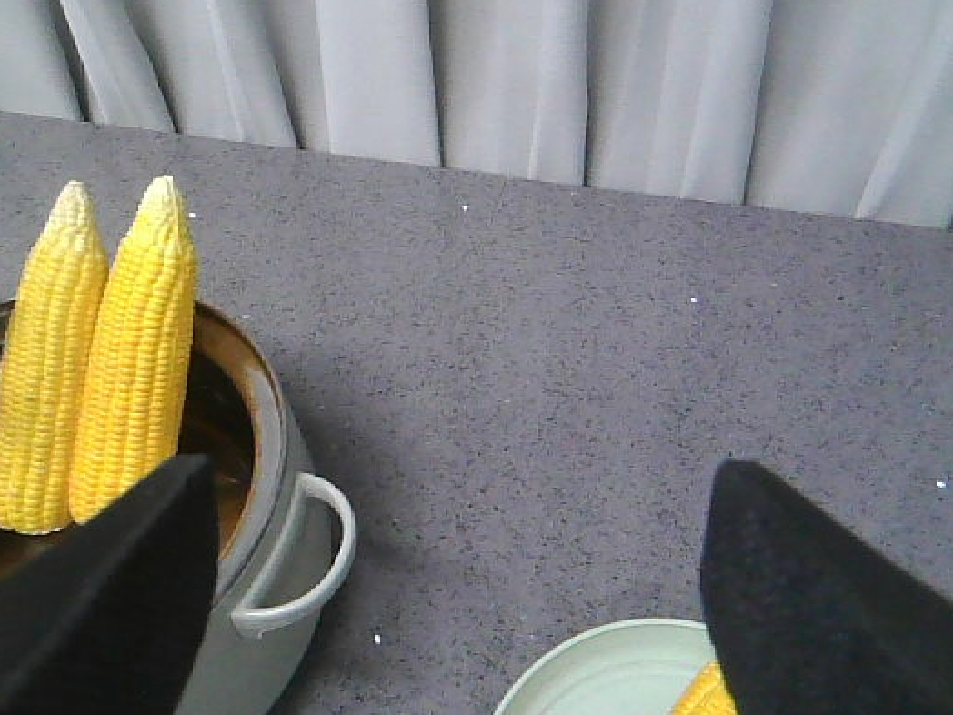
Q: For a straight-on approach to the green plate at [591, 701], what lateral and vertical repositioning does the gripper need first (centimeters)? Reply in plain English.
A: I'd say 6.1 centimetres right and 27.0 centimetres down.
Q: To center the gripper on the pot at [280, 572], go left or right? Reply in plain English.
A: Looks like left.
Q: Work out how far the green plate at [591, 701] is from the camera's viewpoint. In centimeters, please. Reply in plain English.
A: The depth is 44.1 centimetres.
Q: Looking at the wrist feed, should the fingers be moved up or down to point at the pot at [280, 572]? Reply in plain English.
A: Direction: down.
Q: Compute the distance along the gripper's forward axis from the finger tips to the pot at [280, 572]. In centimeters, please. Reply in plain English.
A: Roughly 22.0 centimetres.
